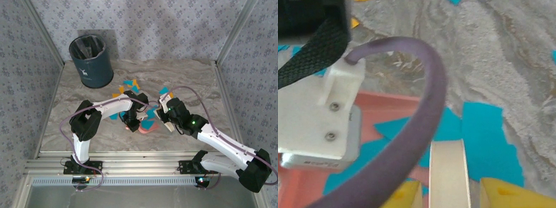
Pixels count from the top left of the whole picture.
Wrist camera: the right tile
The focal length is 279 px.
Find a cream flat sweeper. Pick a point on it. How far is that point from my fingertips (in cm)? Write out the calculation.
Where the fingertips would meet: pixel (450, 192), depth ≈ 9.3 cm
Cream flat sweeper: pixel (449, 179), depth ≈ 8.8 cm
Ahead = object depth - fingertip depth = 8.8 - 9.3 = -0.5 cm
Right of the fingertips ≈ 0.0 cm
Down from the fingertips ≈ -0.6 cm
Total distance = √(ahead² + right² + down²) = √((-0.5)² + 0.0² + (-0.6)²) = 0.8 cm
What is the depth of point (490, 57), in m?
0.326
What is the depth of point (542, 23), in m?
0.352
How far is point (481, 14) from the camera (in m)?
0.353
